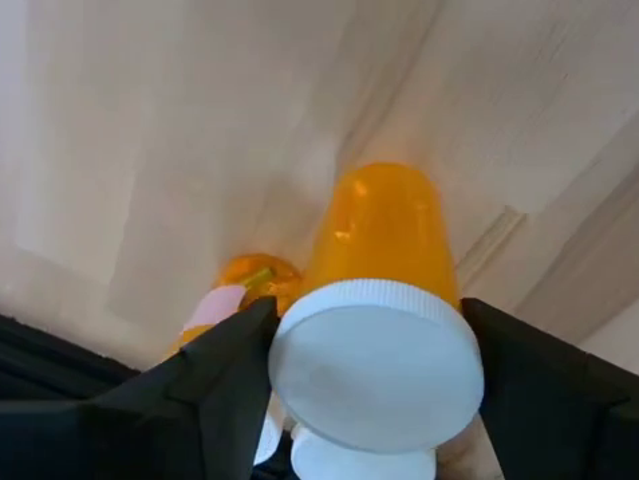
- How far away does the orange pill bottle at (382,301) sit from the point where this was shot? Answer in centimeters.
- approximately 7.7 centimeters
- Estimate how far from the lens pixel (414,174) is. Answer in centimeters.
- approximately 14.0 centimeters
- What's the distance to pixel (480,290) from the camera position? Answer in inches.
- approximately 7.1 inches
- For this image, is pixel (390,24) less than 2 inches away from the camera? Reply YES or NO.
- NO
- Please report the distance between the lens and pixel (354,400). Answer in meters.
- approximately 0.087 meters
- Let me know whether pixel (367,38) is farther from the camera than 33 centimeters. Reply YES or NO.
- NO
